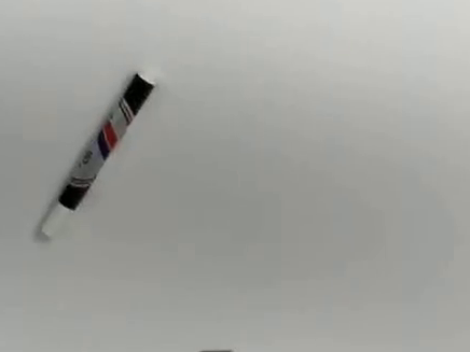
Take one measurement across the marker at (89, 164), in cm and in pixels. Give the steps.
Actual size ≈ 14.4 cm
Edges: (44, 235), (144, 79)
Size in pixels = sqrt((144 - 44)^2 + (235 - 79)^2) = 185 px
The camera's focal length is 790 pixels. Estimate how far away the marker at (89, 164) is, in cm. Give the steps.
Distance from the camera = focal length * actual size / size in pixels = 790 * 14.4 / 185 = 61.5 cm
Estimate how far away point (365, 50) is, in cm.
54.5
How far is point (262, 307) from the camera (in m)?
0.607
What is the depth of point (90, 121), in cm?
58.2
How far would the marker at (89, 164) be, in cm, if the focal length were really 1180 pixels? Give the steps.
Distance from the camera = focal length * actual size / size in pixels = 1180 * 14.4 / 185 = 91.8 cm
